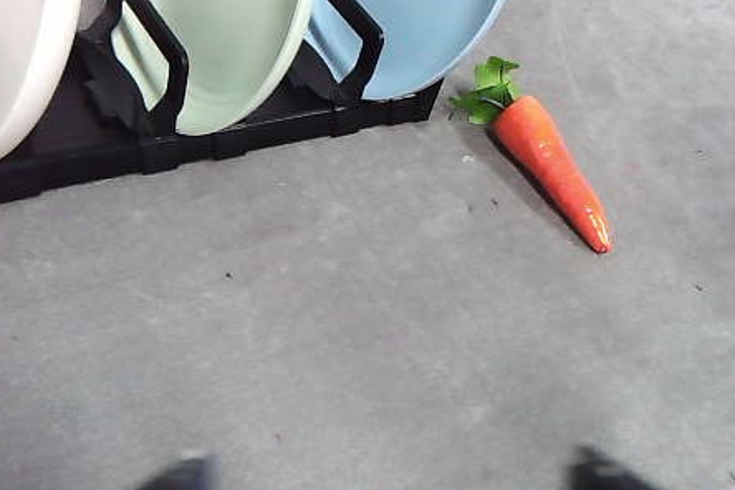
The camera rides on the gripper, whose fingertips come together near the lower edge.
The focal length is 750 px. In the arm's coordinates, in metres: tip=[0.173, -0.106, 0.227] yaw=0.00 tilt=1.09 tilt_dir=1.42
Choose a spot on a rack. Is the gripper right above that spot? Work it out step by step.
Rack: pixel (95, 131)
Where the gripper would land: below the image
Error right in the image ≈ -0.133 m
Error up in the image ≈ 0.327 m
Image right, in the arm's axes = (cos(yaw), sin(yaw)) = (cos(0.00), sin(0.00)) = (1.000, 0.000)
Image up, in the arm's axes = (-sin(yaw), cos(yaw)) = (0.000, 1.000)
Move = error right * image right + error up * image up = -0.133 * (1.000, 0.000) + 0.327 * (0.000, 1.000) = (-0.133, 0.327) m
Target = tip + move = (0.173, -0.106) + (-0.133, 0.327) = (0.040, 0.221) m
Length of the move = sqrt((-0.133)^2 + 0.327^2) = 0.353 m
Lined up (within 0.02 m)? 0.353 >= 0.02, so no
